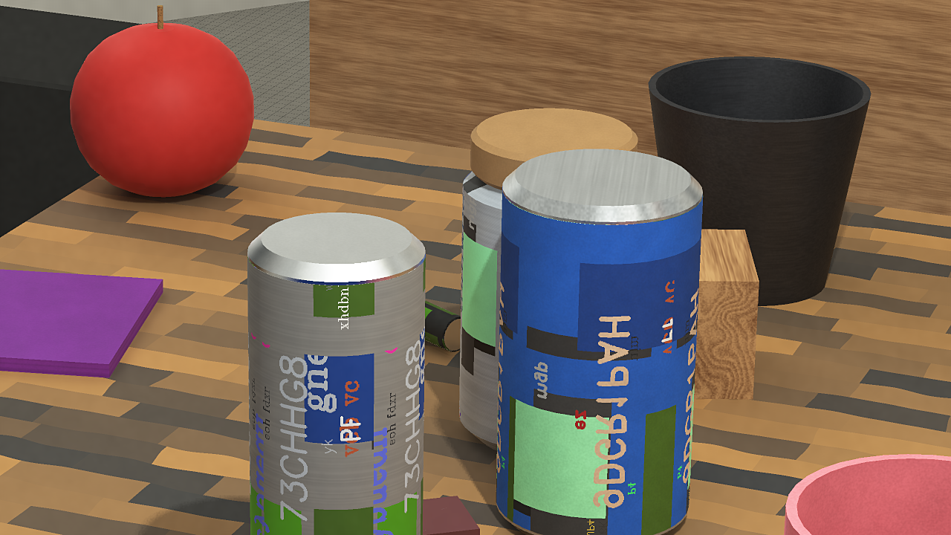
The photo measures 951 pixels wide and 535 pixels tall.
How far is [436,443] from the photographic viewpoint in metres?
1.08

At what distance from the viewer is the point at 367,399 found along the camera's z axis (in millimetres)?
885

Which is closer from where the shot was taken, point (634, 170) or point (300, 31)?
point (634, 170)

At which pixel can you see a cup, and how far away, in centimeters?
(766, 158), 118.2 centimeters

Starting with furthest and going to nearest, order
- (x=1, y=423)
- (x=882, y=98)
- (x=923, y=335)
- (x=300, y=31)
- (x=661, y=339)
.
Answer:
(x=300, y=31)
(x=882, y=98)
(x=923, y=335)
(x=1, y=423)
(x=661, y=339)

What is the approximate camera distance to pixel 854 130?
1198mm

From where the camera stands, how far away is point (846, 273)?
125.3cm

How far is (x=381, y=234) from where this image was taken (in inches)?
35.29

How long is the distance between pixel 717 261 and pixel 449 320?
10.8 centimetres

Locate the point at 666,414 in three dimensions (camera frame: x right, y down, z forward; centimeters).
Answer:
(6.3, 4.9, 99.0)

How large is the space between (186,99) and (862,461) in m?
0.51

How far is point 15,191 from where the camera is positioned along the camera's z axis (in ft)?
9.87

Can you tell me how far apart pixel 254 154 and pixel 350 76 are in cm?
20.6

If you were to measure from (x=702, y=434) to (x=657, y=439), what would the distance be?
106mm

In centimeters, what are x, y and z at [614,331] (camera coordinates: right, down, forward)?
(4.5, 2.1, 97.1)

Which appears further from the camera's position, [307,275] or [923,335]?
[923,335]

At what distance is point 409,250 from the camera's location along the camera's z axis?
88.6cm

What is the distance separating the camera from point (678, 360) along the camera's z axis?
3.240ft
